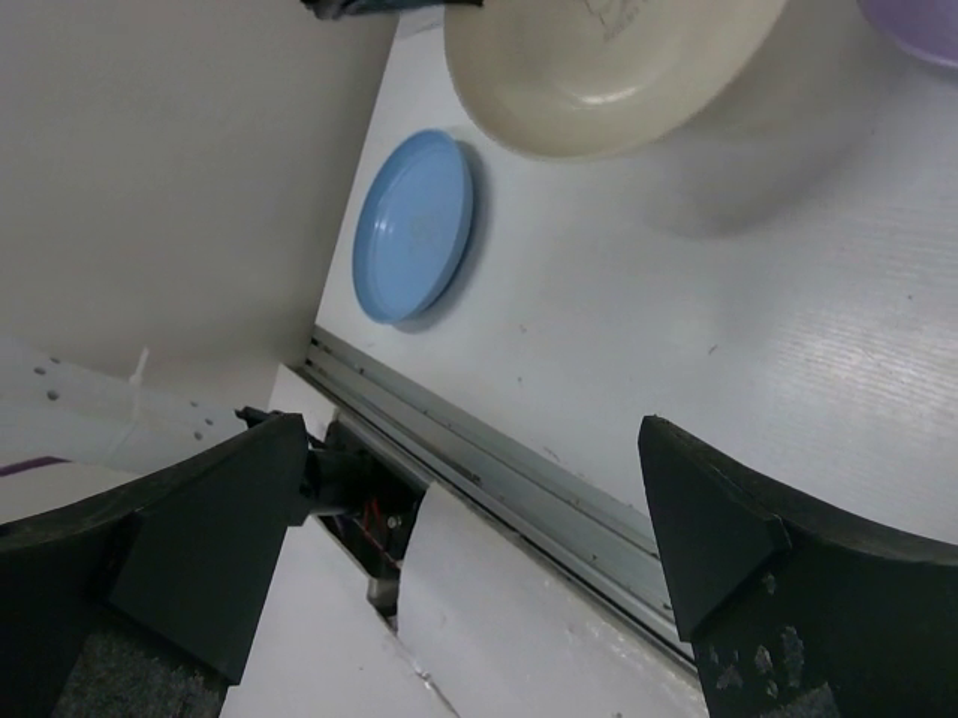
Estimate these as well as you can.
**Question:** In order to align with the purple plate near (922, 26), should the arm translate left or right?
**Answer:** right

**Question:** How far forward, along the gripper's axis, is the purple plate from the tips of the jaws (inches)? A rough figure will do.
**Answer:** 9

